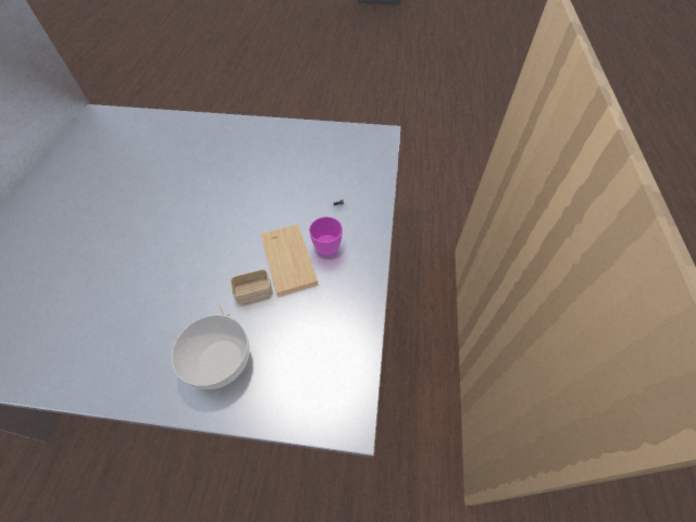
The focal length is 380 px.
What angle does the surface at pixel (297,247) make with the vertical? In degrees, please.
90 degrees.
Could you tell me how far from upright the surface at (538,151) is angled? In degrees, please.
0 degrees.
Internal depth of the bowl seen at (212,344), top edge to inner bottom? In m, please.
0.073 m.
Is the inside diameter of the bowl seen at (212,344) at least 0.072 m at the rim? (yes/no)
Yes.
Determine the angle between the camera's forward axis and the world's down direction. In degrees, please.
35 degrees.
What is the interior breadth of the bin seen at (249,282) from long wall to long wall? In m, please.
0.054 m.
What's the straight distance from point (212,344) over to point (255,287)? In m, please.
0.169 m.
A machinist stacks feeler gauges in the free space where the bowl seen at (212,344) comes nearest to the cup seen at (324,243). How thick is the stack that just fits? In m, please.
0.279 m.
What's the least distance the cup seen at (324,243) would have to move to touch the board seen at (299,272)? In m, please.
0.019 m.
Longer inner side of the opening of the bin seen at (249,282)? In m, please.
0.087 m.
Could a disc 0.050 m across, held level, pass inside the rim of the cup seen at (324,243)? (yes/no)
Yes.
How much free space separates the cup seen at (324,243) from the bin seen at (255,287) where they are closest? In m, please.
0.139 m.
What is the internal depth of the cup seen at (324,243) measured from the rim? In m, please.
0.063 m.
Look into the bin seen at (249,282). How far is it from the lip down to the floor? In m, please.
0.037 m.
